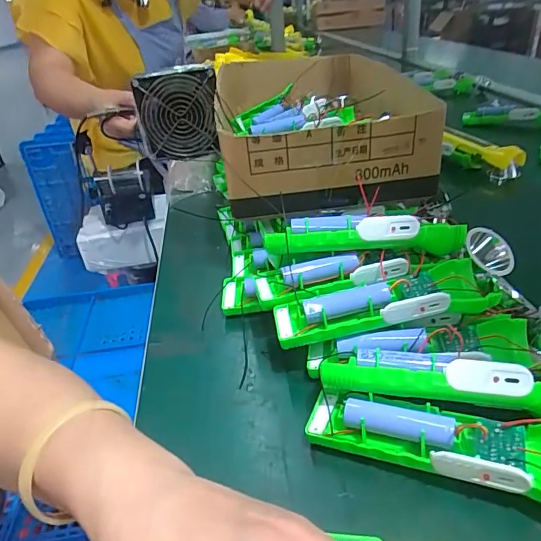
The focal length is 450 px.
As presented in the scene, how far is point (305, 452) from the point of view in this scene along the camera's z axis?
0.300 metres

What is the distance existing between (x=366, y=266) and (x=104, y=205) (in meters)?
0.822

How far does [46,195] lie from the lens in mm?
2133

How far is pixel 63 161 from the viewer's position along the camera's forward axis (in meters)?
2.084

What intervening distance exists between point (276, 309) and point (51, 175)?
204.8 cm

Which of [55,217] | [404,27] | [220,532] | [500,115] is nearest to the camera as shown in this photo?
[220,532]

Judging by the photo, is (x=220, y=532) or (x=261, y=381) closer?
(x=220, y=532)

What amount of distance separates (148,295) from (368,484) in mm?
657

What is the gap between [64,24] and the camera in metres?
1.031

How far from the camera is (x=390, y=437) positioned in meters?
0.280

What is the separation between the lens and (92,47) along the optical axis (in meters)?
1.217

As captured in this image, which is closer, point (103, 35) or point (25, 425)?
point (25, 425)

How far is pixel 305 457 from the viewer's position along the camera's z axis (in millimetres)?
299

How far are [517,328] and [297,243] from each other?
0.182 m

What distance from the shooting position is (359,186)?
1.444ft

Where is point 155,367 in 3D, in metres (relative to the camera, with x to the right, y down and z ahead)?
(-0.097, 0.082, 0.383)

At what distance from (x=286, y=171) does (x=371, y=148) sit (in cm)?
8.0

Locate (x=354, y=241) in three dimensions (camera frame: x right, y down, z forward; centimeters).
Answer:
(7.1, -2.4, 37.9)

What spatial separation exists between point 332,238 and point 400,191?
0.385 feet

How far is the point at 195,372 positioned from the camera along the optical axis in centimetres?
37.4

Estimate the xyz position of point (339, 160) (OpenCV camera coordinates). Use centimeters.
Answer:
(6.4, -10.3, 42.0)

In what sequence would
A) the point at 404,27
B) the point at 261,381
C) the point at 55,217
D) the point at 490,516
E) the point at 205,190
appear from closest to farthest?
the point at 490,516 → the point at 261,381 → the point at 205,190 → the point at 404,27 → the point at 55,217

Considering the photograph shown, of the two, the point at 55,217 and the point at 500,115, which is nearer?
the point at 500,115
